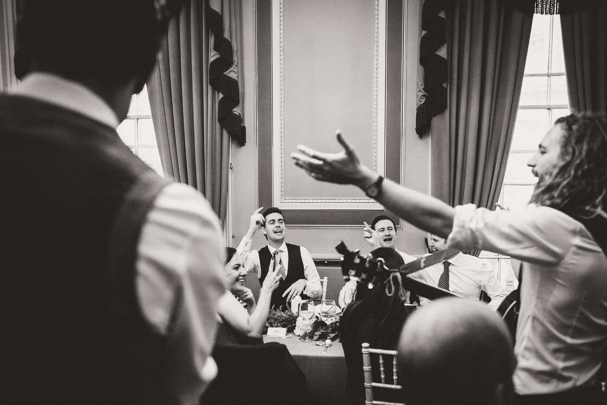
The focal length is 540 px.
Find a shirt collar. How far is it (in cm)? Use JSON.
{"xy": [67, 96], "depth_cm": 72.8}
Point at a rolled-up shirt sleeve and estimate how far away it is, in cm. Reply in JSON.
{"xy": [512, 233], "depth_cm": 118.3}
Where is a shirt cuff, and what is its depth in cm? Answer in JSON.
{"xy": [465, 228], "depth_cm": 120.3}
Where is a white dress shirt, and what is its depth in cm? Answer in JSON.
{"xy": [465, 279], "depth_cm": 320.3}
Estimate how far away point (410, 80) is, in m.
3.824
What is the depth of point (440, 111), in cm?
369.7
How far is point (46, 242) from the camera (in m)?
0.692
